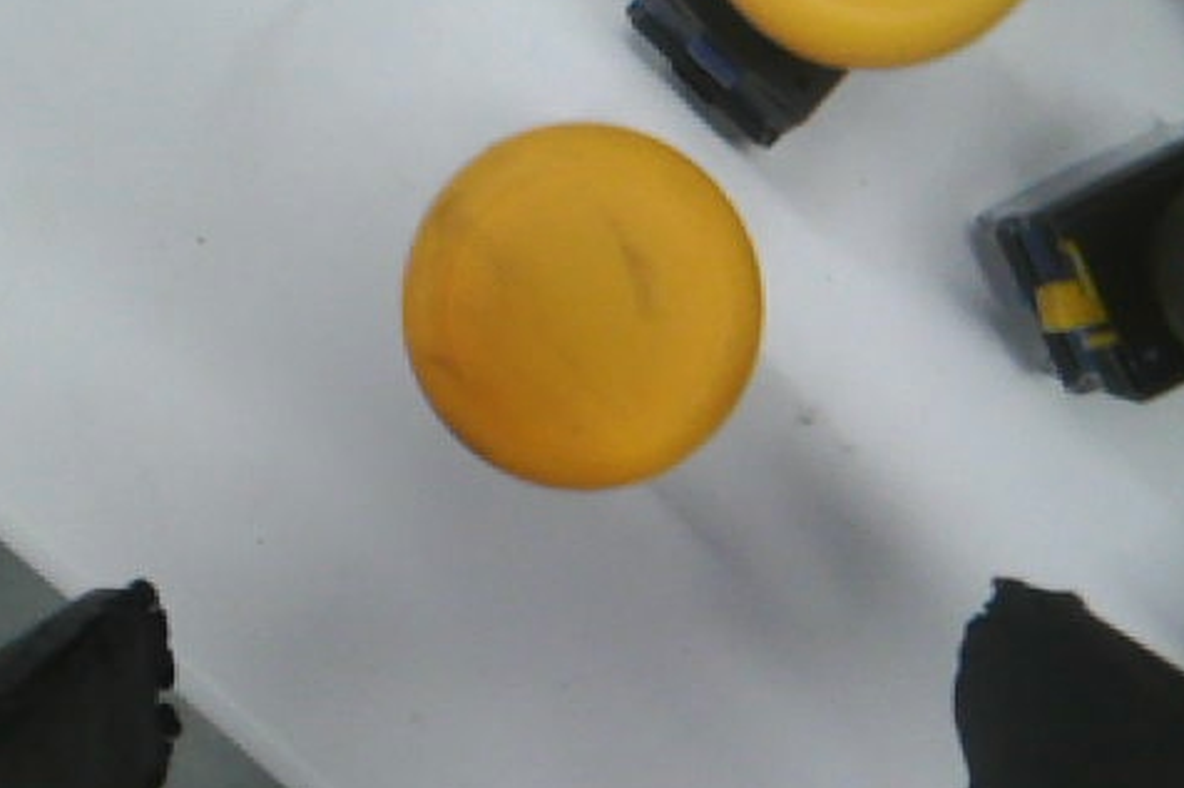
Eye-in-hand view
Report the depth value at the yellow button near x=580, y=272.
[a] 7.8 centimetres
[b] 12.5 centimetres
[b]
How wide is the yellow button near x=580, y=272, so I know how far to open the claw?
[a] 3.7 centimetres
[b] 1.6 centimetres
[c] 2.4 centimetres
[a]
